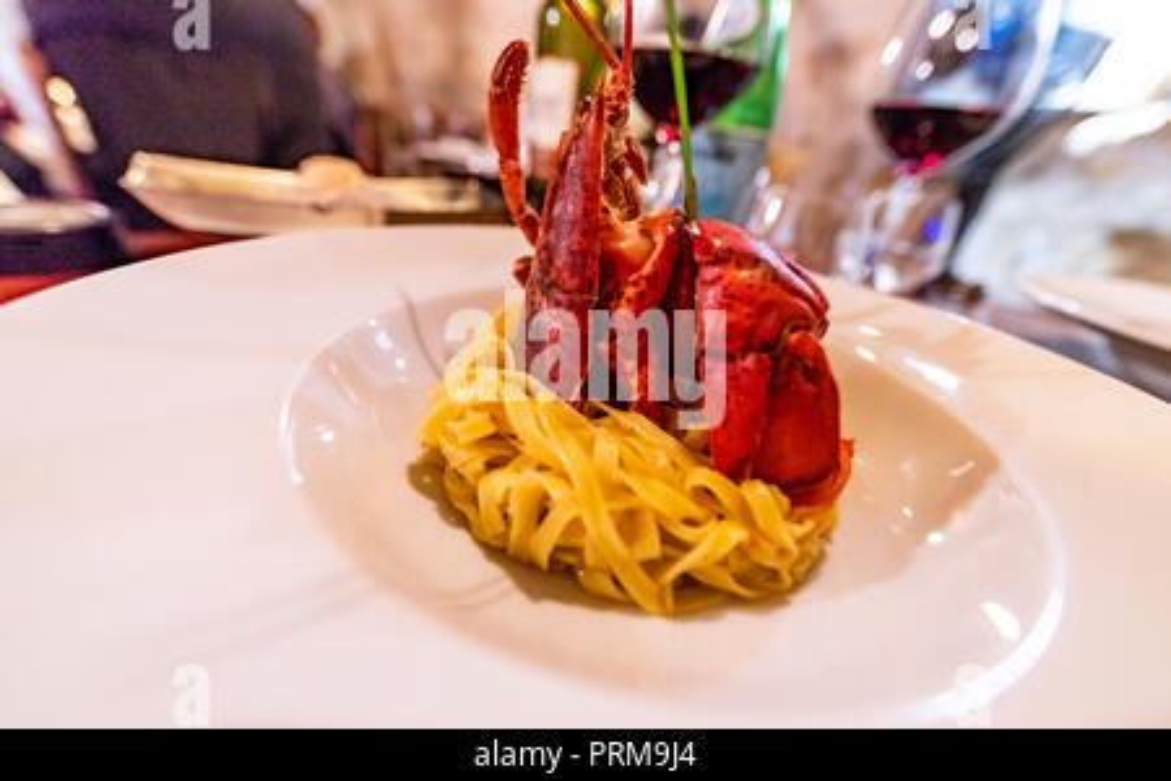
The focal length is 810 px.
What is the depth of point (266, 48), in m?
0.730
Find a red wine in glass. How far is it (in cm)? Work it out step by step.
Position in the image: (701, 84)
Edges: (636, 87), (755, 76)
Size in pixels = √((755 − 636)² + (87 − 76)²) = 120 px
Real size ≈ 7.5 cm
Distance from the camera = focal length × real size / size in pixels = 810 × 7.5 / 120 = 50.6 cm
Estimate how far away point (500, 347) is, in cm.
34.7
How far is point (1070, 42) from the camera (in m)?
0.550
